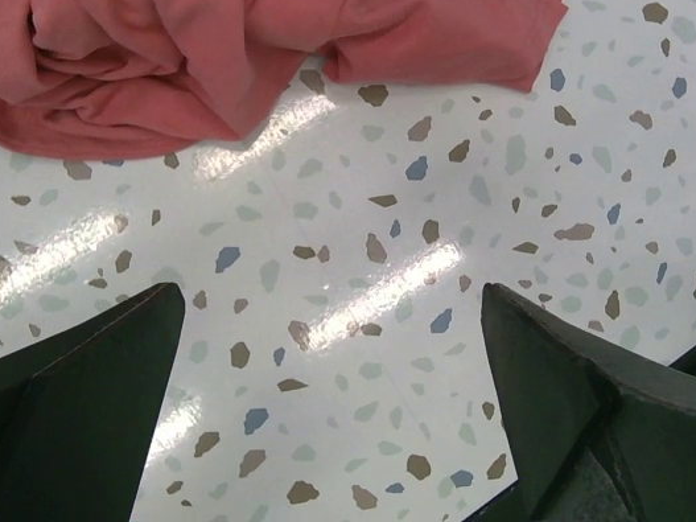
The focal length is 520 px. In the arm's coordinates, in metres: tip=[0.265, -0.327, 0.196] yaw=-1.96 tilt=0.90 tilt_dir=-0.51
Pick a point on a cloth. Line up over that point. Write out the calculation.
Cloth: pixel (114, 23)
Spot straight below the gripper: (296, 259)
Error right in the picture ~ -0.091 m
Error up in the picture ~ 0.113 m
Picture right, in the arm's axes = (cos(yaw), sin(yaw)) = (cos(-1.96), sin(-1.96)) = (-0.379, -0.925)
Picture up, in the arm's axes = (-sin(yaw), cos(yaw)) = (0.925, -0.379)
Move = error right * picture right + error up * picture up = -0.091 * (-0.379, -0.925) + 0.113 * (0.925, -0.379) = (0.139, 0.041) m
Goal = tip + move = (0.265, -0.327) + (0.139, 0.041) = (0.404, -0.286) m
Distance to move = sqrt(0.139**2 + 0.041**2) = 0.145 m
Already lined up (within 0.02 m)? 0.145 >= 0.02, so no
